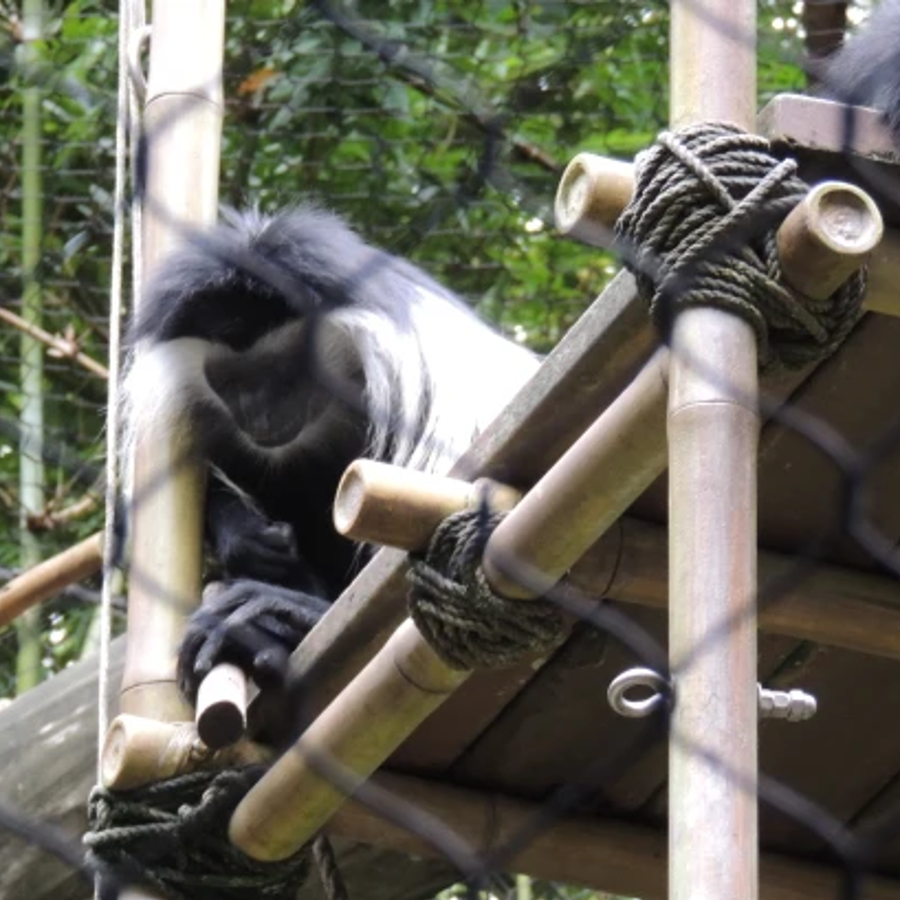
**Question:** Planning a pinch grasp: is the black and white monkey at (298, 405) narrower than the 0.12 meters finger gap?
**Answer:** No.

